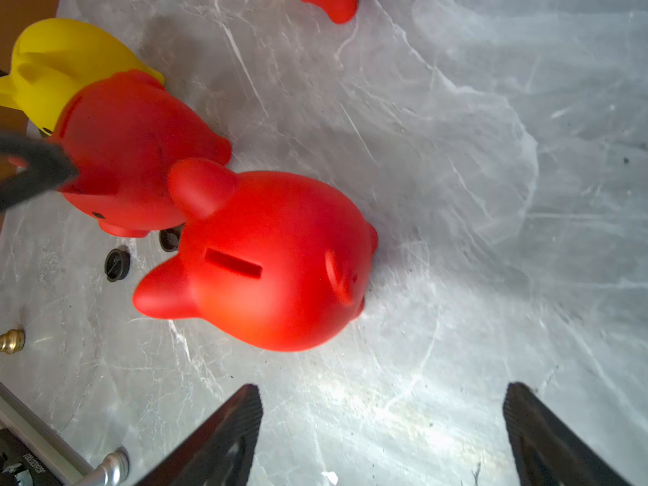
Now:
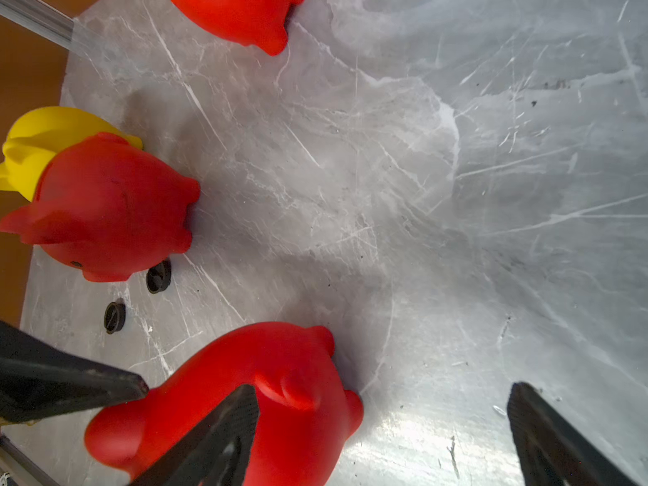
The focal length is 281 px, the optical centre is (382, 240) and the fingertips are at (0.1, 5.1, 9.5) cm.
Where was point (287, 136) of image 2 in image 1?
[342, 120]
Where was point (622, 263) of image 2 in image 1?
out of view
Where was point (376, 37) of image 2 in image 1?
[462, 37]
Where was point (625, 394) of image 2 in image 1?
out of view
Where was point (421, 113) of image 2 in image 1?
[501, 137]
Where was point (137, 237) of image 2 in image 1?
[165, 197]
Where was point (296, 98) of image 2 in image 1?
[359, 80]
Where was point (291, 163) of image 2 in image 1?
[343, 151]
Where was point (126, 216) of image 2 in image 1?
[158, 174]
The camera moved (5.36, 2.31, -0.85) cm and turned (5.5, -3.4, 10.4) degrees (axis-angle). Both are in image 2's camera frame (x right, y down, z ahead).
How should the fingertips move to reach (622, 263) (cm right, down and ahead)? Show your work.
In image 1: out of view, so can't triangulate
Depth by eye ≈ 14.4 cm
Right of the camera = (x - centre x) × depth / focal length = (622 - 382) × 14.4 / 281 = 12.3 cm
Down from the camera = (y - centre y) × depth / focal length = (263 - 240) × 14.4 / 281 = 1.2 cm
From the fingertips = (right, down, depth) - fingertips = (12.3, 1.2, 14.4) - (0.1, 5.1, 9.5) = (12.2, -3.9, 4.9) cm
If I closed now, would that point be between the fingertips? no
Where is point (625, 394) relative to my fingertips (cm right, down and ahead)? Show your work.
In image 1: out of view, so can't triangulate
Depth by eye ≈ 13.8 cm
Right of the camera ≈ 12.0 cm
Down from the camera ≈ 7.1 cm
From the fingertips = (right, down, depth) - fingertips = (12.0, 7.1, 13.8) - (0.1, 5.1, 9.5) = (11.9, 2.0, 4.3) cm
If I closed now, would that point be between the fingertips? no
